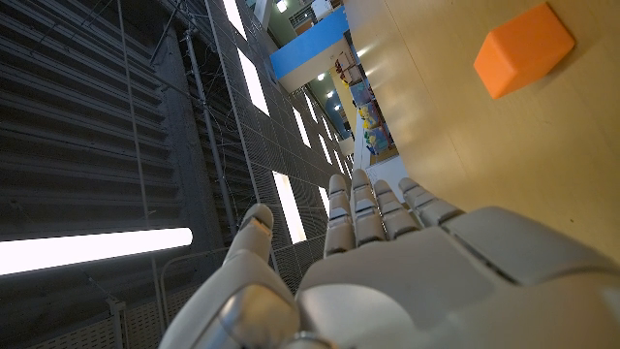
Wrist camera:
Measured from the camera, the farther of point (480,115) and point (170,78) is point (170,78).
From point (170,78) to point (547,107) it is 166.1 in.
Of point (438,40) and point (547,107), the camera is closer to point (547,107).
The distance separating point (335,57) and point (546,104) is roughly 263.8 in.
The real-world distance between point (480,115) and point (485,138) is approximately 1.3 in.
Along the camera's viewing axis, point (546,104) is 7.9 in out.
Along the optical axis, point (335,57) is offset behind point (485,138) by 225.5 in.
